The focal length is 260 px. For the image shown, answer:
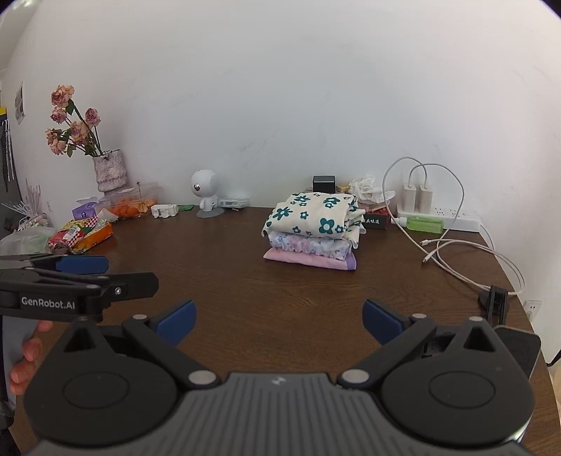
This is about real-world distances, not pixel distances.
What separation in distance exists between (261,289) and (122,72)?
990 mm

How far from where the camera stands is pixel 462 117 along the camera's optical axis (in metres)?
0.461

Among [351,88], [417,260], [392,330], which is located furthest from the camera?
[351,88]

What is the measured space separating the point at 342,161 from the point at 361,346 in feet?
1.560

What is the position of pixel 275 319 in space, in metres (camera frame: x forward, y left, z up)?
(0.346, 0.006, -0.111)

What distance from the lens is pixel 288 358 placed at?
282 millimetres

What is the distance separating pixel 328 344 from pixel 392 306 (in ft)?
0.378

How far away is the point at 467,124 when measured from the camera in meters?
0.463

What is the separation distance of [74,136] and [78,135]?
0.059 feet

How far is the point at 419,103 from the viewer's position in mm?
492

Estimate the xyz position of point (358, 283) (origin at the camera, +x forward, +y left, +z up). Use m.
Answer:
(0.400, -0.125, -0.073)

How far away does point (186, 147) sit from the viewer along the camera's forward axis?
30.68 inches

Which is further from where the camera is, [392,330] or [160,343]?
[392,330]

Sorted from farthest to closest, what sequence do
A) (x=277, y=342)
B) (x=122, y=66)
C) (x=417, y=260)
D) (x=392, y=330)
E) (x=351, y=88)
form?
(x=122, y=66) > (x=351, y=88) > (x=417, y=260) > (x=277, y=342) > (x=392, y=330)

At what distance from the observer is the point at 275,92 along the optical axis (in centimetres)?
60.8

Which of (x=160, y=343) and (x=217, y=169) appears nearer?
(x=160, y=343)

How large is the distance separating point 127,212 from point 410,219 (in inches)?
33.66

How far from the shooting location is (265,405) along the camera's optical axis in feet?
0.152

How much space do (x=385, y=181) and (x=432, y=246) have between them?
8.45 inches

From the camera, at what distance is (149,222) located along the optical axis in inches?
29.57

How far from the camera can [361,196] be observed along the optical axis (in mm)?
569

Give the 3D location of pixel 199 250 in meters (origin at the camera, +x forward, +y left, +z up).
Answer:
(0.547, 0.174, -0.028)

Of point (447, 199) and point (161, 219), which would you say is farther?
point (161, 219)
